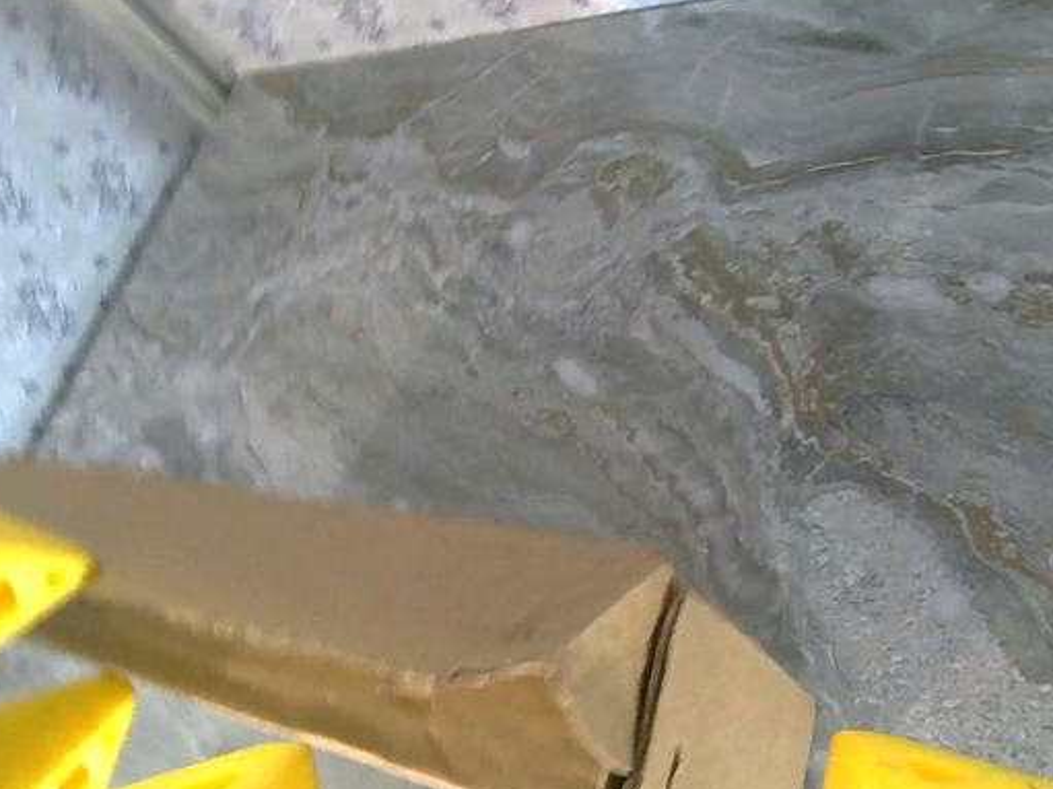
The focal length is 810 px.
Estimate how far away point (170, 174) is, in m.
0.693
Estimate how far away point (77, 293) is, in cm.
64.3
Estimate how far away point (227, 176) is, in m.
0.636
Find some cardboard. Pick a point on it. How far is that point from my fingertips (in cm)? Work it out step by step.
Where the fingertips would meet: at (572, 777), depth ≈ 9.3 cm
Cardboard: at (540, 676), depth ≈ 13.6 cm
Ahead = object depth - fingertip depth = 13.6 - 9.3 = 4.3 cm
Right of the fingertips ≈ -0.5 cm
Down from the fingertips ≈ -0.1 cm
Straight-line distance = sqrt(ahead^2 + right^2 + down^2) = sqrt(4.3^2 + (-0.5)^2 + (-0.1)^2) = 4.3 cm
